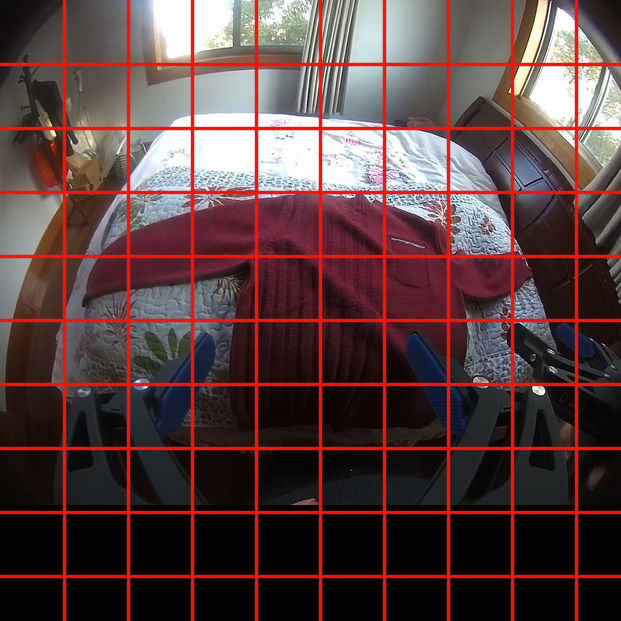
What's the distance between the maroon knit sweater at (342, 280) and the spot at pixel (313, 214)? Measured point to point, the maroon knit sweater at (342, 280) and the spot at pixel (313, 214) are 16.4cm apart.
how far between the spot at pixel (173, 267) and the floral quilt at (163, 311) The Euclidean distance from the spot at pixel (173, 267) to the floral quilt at (163, 311) measures 8.9cm.
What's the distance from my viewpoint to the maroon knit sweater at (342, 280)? Looking through the camera, the maroon knit sweater at (342, 280) is about 41.1cm away.
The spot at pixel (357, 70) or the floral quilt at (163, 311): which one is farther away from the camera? Of the spot at pixel (357, 70) and the floral quilt at (163, 311), the more distant from the viewpoint is the spot at pixel (357, 70).
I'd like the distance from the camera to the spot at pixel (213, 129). From the viewpoint of this photo, the spot at pixel (213, 129) is 110.3cm away.
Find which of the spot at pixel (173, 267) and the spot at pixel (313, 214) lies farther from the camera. Of the two, the spot at pixel (173, 267) and the spot at pixel (313, 214), the farther is the spot at pixel (313, 214).
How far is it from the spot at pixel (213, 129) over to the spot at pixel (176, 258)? The spot at pixel (213, 129) and the spot at pixel (176, 258) are 104.9cm apart.
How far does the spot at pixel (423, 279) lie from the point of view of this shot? Looking through the camera, the spot at pixel (423, 279) is about 44.7cm away.
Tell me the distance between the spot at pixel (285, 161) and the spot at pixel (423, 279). The estimated distance from the spot at pixel (423, 279) to the spot at pixel (285, 161) is 78.7cm.
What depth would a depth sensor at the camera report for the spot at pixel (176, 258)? The z-distance from the camera to the spot at pixel (176, 258) is 41.5cm.
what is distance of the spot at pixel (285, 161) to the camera Along the camera's viewing axis, the spot at pixel (285, 161) is 97.3cm out.
